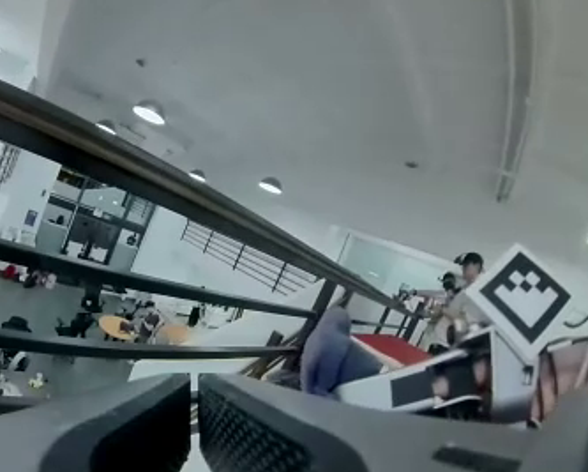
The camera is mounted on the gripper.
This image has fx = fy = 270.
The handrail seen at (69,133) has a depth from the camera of 31 centimetres.
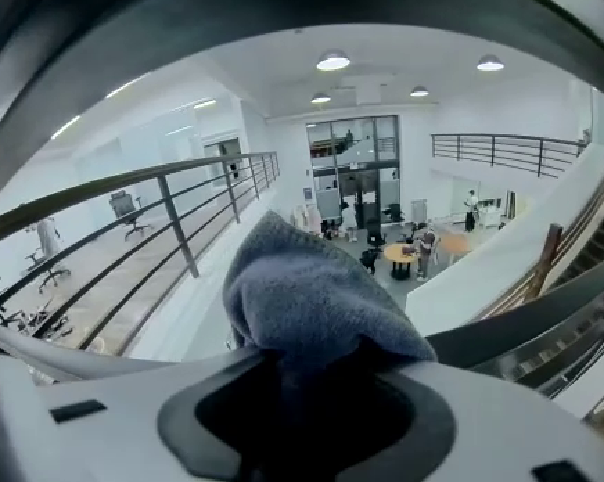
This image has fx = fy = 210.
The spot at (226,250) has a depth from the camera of 214 centimetres.
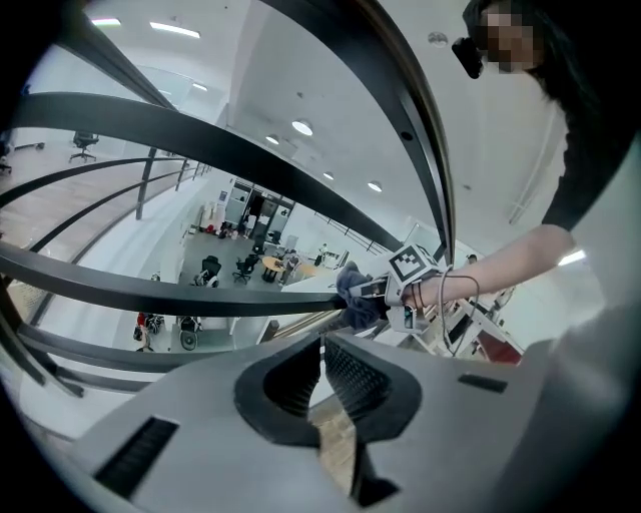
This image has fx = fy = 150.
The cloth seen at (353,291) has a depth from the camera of 36 centimetres.
